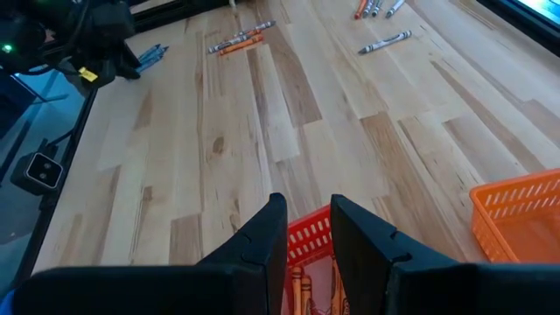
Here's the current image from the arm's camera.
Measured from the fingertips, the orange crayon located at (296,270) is 19 centimeters away.
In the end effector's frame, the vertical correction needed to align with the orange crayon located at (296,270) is 14 centimeters down.
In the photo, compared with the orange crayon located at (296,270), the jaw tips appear higher.
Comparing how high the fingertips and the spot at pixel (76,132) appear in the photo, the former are lower.
